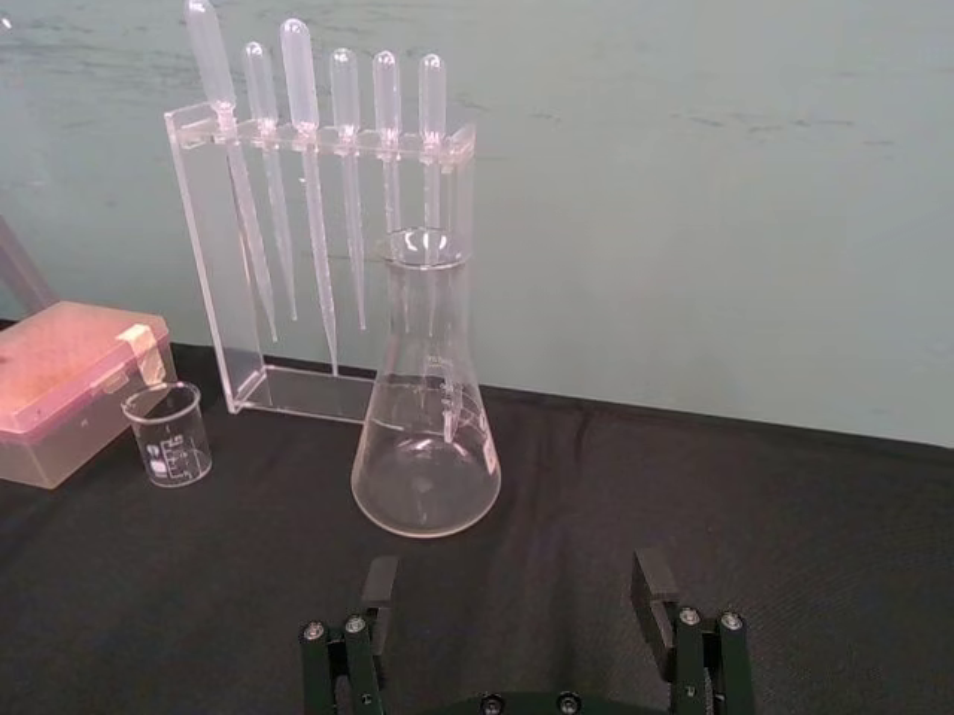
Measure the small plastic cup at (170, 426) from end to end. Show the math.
Physical size ~ 6.1 cm
Endpoints: (155, 385), (192, 482)
Size in pixels = sqrt((192 - 155)**2 + (482 - 385)**2) = 104 px
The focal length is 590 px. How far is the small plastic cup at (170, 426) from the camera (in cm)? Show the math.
Depth = focal length * physical size / size in pixels = 590 * 6.1 / 104 = 34.6 cm
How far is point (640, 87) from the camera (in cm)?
54.4
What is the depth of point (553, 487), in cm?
35.3
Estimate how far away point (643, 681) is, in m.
0.256
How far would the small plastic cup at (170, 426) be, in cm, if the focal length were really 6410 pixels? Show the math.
Depth = focal length * physical size / size in pixels = 6410 * 6.1 / 104 = 376.0 cm
